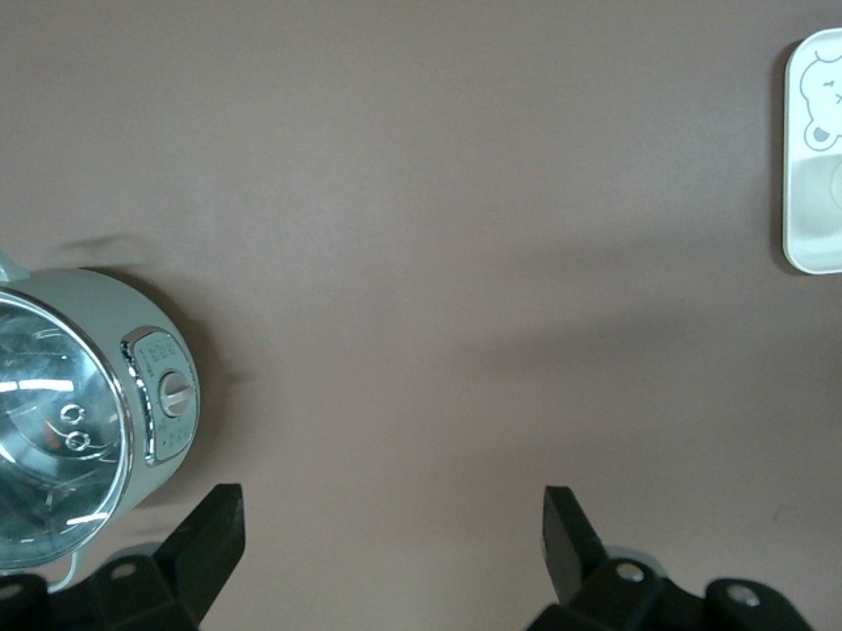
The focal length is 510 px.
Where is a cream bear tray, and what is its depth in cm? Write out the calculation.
Pixel: (813, 71)
Edge pixels: (812, 36), (812, 272)
Size in the image = 272 - 36 = 236 px
Real size ≈ 21.6 cm
Distance from the camera = focal length * real size / size in the image = 510 * 21.6 / 236 = 46.7 cm
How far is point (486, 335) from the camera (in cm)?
51.9
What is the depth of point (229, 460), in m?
0.55
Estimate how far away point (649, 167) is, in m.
0.49
